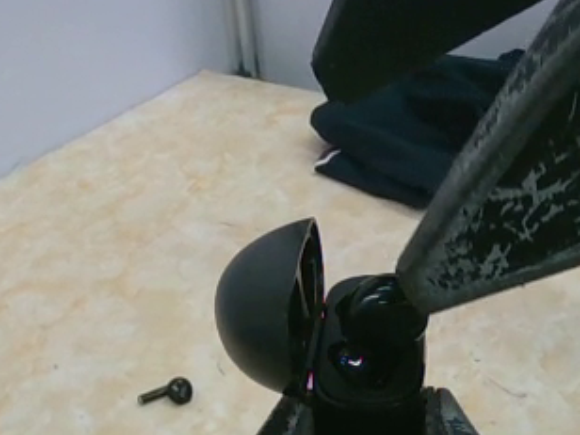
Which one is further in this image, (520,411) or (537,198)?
(520,411)

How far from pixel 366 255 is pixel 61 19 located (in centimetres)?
39.2

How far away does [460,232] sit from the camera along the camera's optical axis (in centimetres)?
10.2

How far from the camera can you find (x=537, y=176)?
0.098m

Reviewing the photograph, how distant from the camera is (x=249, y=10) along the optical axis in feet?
3.093

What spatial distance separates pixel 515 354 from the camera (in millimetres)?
459

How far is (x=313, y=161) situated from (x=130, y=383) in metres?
0.316

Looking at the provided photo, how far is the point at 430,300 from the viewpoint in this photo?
11.0cm

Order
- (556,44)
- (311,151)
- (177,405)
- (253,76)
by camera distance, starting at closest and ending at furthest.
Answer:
1. (556,44)
2. (177,405)
3. (311,151)
4. (253,76)

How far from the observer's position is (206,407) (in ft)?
1.456

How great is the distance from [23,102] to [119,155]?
0.317 ft

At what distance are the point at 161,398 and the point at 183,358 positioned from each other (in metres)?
0.037

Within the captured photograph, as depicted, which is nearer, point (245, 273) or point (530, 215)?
point (530, 215)

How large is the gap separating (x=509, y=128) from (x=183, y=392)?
385 millimetres

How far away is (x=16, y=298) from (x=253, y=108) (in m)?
0.362

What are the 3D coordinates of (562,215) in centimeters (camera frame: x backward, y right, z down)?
(-10.3, 3.9, 0.0)

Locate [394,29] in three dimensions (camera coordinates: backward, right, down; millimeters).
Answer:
(-158, 22, -39)

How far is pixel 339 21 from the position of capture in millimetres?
156

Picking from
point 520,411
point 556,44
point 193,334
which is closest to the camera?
point 556,44

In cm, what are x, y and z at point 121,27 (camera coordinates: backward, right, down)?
(-81.8, -17.3, -19.5)

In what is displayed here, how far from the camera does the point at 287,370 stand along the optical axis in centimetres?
12.5

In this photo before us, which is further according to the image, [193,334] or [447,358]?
[193,334]

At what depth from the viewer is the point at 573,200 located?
0.333 ft
